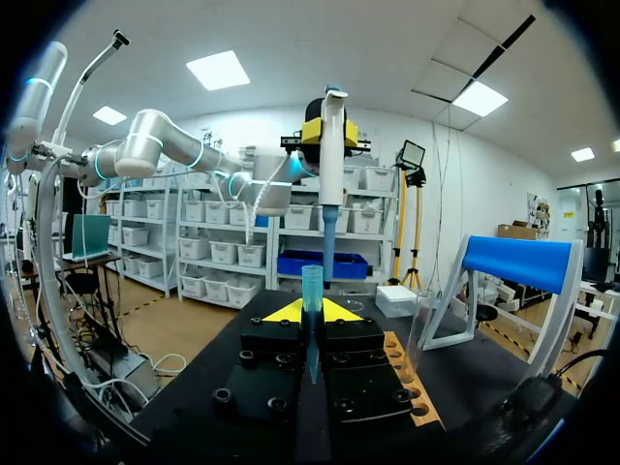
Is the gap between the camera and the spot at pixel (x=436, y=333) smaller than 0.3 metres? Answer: no
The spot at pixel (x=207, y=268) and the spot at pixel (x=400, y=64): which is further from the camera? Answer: spot at pixel (x=207, y=268)
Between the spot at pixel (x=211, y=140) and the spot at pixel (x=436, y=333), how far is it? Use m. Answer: 3.16
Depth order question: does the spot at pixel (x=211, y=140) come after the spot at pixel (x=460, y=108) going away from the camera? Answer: yes
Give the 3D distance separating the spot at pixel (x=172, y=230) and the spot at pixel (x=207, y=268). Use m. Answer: 0.86
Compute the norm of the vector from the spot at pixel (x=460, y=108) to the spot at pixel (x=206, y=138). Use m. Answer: 3.57
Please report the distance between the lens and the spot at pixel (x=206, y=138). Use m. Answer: 2.51
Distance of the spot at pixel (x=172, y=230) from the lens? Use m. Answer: 2.43
